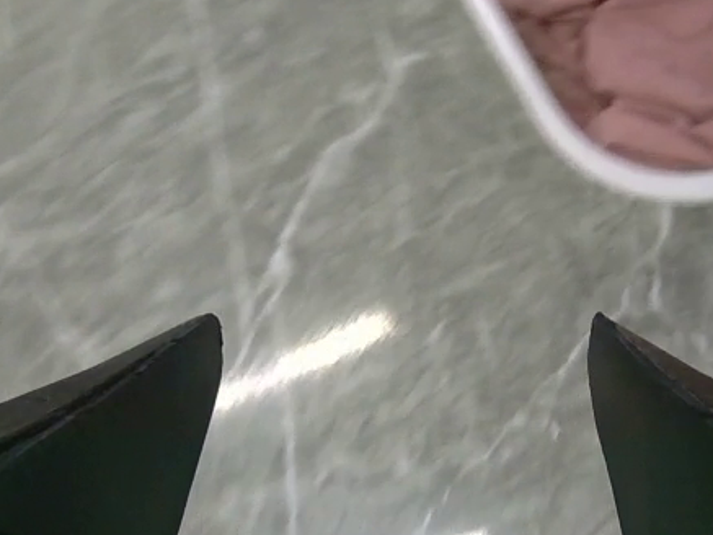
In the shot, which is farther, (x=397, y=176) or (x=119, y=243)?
(x=119, y=243)

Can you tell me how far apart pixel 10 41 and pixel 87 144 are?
0.320ft

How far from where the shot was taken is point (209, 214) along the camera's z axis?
1.344ft

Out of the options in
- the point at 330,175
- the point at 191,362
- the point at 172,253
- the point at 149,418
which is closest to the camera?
the point at 149,418

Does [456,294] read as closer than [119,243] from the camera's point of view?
Yes

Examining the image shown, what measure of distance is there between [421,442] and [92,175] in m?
0.273

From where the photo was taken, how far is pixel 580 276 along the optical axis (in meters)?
0.343

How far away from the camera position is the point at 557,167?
34.9 cm

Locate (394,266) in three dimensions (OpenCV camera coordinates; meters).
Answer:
(0.022, -0.001, 0.374)

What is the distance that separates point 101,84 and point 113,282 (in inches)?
5.17

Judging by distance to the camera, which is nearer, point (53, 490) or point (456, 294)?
point (53, 490)

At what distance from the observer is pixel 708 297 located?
1.059 ft

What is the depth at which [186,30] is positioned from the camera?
16.54 inches

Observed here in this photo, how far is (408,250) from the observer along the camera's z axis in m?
0.372

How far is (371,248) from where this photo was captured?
378mm

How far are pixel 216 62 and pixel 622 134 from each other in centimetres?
26.0

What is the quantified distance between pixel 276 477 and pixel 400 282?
0.138 m

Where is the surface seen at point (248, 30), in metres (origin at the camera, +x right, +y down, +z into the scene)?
(-0.067, -0.149, 0.408)

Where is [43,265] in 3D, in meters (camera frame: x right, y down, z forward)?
(-0.205, -0.002, 0.443)

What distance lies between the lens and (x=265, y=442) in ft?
1.287

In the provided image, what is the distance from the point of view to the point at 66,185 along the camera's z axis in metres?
0.441

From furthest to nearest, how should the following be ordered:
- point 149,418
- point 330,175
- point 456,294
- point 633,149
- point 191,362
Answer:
1. point 330,175
2. point 456,294
3. point 633,149
4. point 191,362
5. point 149,418

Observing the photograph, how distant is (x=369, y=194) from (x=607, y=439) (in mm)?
267
